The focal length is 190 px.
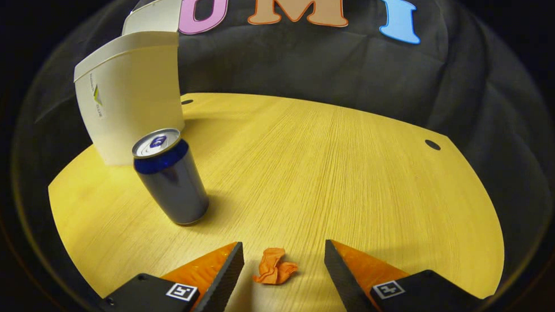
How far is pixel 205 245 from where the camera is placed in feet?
0.554

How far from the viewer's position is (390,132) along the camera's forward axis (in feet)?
1.530

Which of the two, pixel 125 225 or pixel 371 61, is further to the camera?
pixel 371 61

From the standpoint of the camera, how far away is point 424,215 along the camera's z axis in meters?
0.207

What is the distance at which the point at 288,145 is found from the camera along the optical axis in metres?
0.360

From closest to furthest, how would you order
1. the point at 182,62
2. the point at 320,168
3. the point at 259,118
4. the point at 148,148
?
1. the point at 148,148
2. the point at 320,168
3. the point at 259,118
4. the point at 182,62

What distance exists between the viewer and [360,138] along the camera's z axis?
409 mm

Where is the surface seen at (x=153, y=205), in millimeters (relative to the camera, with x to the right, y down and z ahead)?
(-180, 72, 214)

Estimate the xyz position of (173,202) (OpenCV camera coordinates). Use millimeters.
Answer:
(-107, 50, 162)

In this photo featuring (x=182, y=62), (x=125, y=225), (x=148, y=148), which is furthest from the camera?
(x=182, y=62)

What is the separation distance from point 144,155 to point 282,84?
2.157 ft

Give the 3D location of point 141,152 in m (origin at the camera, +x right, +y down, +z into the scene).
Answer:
(-0.123, -0.010, 0.137)

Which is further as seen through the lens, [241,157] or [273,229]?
[241,157]

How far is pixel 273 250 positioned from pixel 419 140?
557 millimetres

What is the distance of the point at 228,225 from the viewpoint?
195mm

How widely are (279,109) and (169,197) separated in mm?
454

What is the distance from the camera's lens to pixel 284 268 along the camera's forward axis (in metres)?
0.140

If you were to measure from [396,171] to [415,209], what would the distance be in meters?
0.103

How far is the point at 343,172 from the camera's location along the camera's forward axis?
0.958ft

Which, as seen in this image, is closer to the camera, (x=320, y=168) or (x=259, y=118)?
(x=320, y=168)

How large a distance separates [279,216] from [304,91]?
2.015 ft

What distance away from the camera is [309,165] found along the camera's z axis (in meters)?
0.304

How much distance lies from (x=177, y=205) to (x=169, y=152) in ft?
0.218
